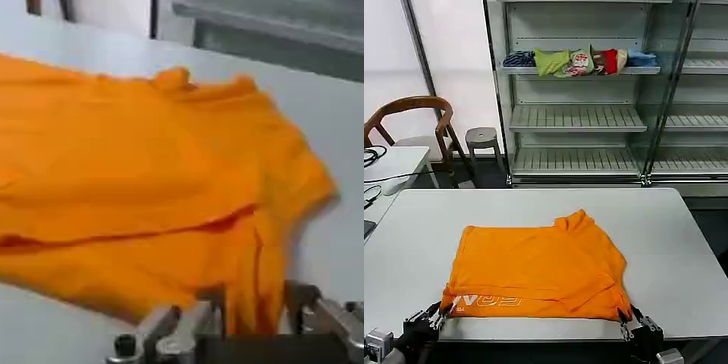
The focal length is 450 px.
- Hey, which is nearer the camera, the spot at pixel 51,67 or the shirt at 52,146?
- It's the shirt at 52,146.
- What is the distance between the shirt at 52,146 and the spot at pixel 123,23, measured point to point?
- My estimate is 1.871 meters.
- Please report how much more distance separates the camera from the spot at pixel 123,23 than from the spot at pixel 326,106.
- The spot at pixel 123,23 sits 1.572 meters further back.
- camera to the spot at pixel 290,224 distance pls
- It's 0.320 meters away.
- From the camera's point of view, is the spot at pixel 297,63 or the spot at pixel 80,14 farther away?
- The spot at pixel 80,14, I'd say.
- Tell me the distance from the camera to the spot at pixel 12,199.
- About 0.314 meters from the camera.
